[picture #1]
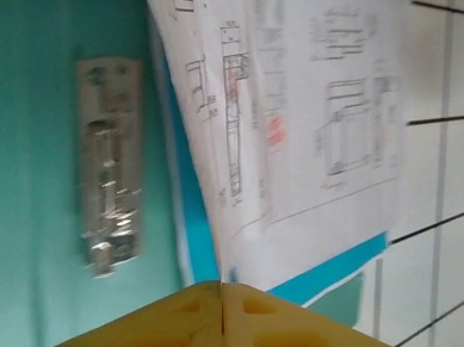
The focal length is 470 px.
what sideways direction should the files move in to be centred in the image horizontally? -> left
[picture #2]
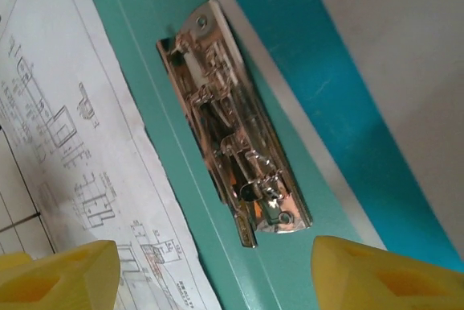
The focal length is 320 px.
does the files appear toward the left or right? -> left
